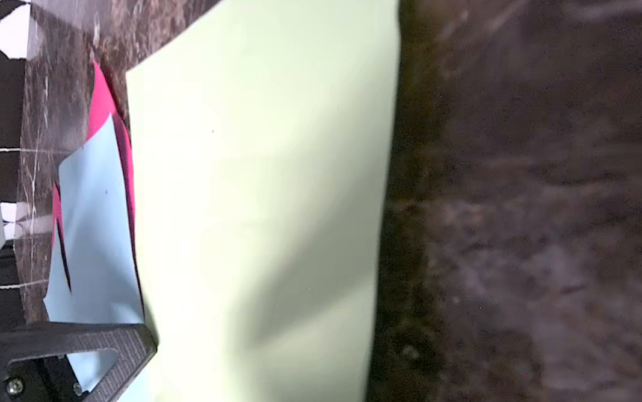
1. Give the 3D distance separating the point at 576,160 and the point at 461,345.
32 mm
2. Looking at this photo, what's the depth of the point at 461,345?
76 mm
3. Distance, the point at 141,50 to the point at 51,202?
261 mm
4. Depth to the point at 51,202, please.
349 mm
